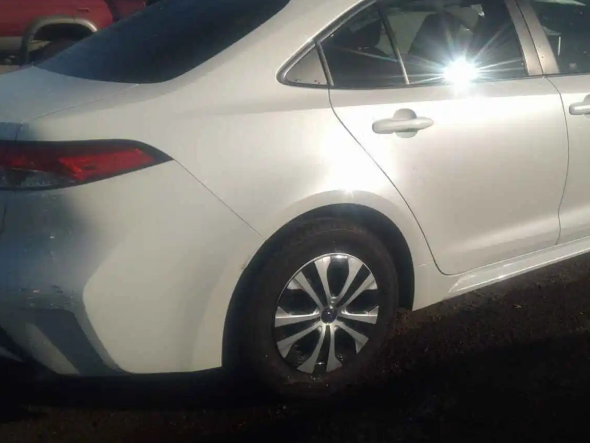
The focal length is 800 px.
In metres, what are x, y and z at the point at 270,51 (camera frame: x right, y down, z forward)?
(-0.09, -0.64, 3.02)

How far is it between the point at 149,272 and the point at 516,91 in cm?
181

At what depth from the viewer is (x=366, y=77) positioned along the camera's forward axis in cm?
318

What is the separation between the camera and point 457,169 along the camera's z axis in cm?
327

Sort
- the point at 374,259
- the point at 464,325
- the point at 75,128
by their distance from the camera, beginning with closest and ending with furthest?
the point at 75,128, the point at 374,259, the point at 464,325

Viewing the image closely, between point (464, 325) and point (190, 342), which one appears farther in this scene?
point (464, 325)

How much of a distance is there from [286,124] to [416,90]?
2.12ft

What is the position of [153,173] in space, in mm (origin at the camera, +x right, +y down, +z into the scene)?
(-467, -158, 2681)

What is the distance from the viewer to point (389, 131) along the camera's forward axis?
3.08 m

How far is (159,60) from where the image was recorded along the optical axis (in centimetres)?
311

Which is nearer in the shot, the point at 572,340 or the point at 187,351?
the point at 187,351

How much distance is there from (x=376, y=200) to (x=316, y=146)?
0.33 metres

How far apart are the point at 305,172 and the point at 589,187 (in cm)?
162

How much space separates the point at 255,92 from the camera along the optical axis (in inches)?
116

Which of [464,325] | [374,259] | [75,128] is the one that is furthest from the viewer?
[464,325]

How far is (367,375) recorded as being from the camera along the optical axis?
11.1ft

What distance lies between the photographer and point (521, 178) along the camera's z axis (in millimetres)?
3474

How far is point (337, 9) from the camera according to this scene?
3.20 metres

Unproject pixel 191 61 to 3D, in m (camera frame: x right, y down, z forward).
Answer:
(-0.39, -0.60, 3.01)

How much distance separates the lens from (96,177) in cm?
264

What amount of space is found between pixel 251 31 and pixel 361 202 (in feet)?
2.58

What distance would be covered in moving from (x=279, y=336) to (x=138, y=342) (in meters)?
0.53
